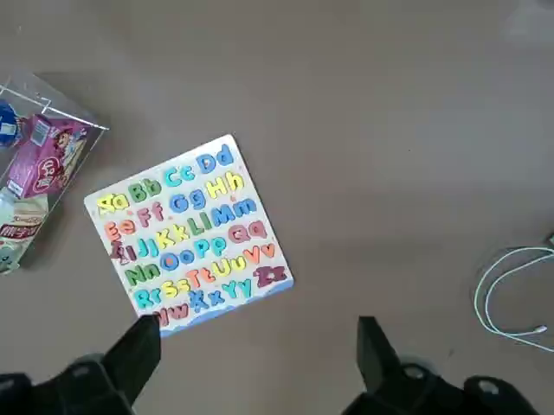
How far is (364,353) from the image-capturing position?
0.421 feet

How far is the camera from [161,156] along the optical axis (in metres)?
0.60

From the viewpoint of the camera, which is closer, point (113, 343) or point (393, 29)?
point (393, 29)

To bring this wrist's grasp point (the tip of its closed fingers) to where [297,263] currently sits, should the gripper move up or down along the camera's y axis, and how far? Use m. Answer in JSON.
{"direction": "down", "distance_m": 0.044}

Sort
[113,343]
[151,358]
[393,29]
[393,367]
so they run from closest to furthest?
[393,367] < [151,358] < [393,29] < [113,343]

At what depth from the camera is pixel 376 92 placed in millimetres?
594

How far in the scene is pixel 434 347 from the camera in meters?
0.65

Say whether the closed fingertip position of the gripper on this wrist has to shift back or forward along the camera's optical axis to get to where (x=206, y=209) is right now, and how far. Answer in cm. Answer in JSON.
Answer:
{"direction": "forward", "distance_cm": 45.5}

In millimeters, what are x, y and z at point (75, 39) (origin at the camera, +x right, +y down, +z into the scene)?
(-354, -302, 581)

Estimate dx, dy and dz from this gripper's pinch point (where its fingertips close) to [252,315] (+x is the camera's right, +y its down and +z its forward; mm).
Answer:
(-42, 145, 482)

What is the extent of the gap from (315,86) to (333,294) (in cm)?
38.3

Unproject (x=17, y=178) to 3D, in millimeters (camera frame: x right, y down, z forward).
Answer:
(-403, -52, 514)

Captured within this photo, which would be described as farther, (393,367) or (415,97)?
(415,97)

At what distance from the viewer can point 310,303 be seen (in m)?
0.64

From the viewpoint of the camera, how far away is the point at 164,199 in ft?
2.00

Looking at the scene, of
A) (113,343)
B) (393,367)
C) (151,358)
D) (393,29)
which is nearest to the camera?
(393,367)

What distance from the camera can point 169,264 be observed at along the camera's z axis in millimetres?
622

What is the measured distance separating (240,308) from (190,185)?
248 mm

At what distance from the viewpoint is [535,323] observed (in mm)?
644

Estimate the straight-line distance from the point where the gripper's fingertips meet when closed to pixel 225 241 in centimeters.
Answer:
47.0

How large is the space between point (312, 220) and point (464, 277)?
1.013ft

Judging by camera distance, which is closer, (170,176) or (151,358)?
(151,358)

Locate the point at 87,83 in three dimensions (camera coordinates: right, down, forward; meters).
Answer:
(-0.337, -0.228, 0.589)

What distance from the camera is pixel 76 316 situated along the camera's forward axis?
2.089ft

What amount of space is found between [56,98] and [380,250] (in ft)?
2.04

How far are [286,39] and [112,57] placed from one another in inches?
12.13

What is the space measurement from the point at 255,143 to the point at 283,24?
0.21 meters
